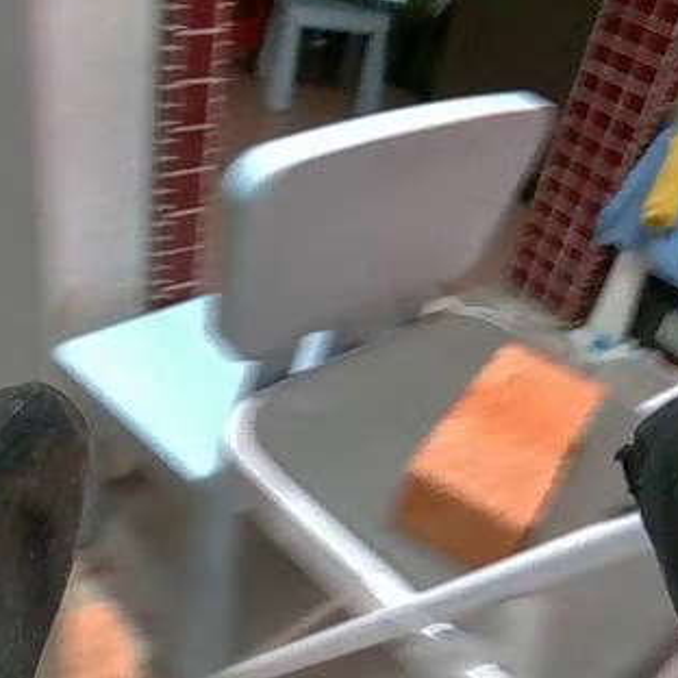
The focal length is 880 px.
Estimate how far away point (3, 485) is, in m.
0.077
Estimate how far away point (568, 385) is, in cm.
75.1
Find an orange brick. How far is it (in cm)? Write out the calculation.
Pixel: (487, 470)
Edges: (440, 423), (555, 485)
Apparent size = √((555 - 440)² + (485 - 423)²) = 131 px
Physical size ≈ 9.6 cm
Distance = focal length · physical size / apparent size = 880 · 9.6 / 131 = 64.5 cm
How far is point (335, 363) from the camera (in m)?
0.798
